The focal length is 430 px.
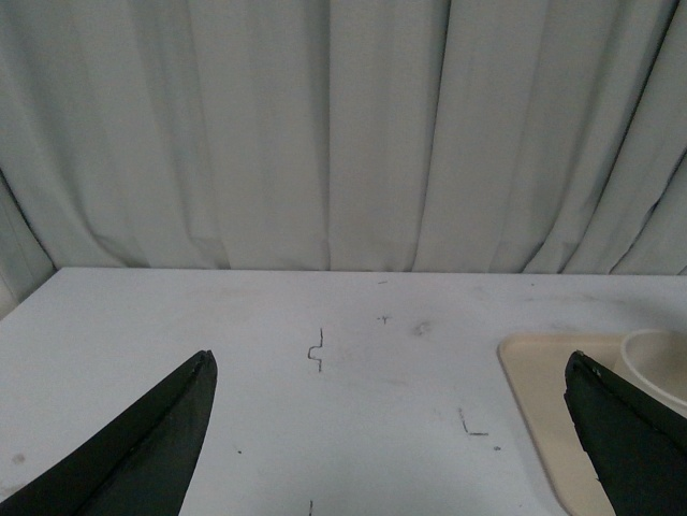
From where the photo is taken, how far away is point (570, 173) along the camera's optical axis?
0.517m

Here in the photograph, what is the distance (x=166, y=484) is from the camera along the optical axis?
0.079m

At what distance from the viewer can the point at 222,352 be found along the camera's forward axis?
0.480 m

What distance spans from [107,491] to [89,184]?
0.570 meters

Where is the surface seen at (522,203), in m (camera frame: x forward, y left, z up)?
(0.544, -0.228, 0.077)

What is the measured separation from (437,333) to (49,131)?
20.09 inches

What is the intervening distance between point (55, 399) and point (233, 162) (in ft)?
1.013

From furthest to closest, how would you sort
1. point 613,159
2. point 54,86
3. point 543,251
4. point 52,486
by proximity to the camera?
point 543,251
point 613,159
point 54,86
point 52,486

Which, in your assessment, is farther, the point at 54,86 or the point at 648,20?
the point at 54,86

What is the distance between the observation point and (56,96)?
1.558 feet

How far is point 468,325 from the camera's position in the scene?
0.518 metres

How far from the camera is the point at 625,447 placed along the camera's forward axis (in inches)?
3.18

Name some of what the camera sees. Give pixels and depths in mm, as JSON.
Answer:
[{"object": "curtain", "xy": [323, 129], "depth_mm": 484}]

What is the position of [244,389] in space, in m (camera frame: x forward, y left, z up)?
(0.432, 0.100, -0.127)

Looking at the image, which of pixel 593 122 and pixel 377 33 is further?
pixel 593 122

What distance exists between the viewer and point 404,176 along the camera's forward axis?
1.677ft

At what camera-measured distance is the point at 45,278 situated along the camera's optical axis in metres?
0.607

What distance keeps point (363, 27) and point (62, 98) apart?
0.342 metres
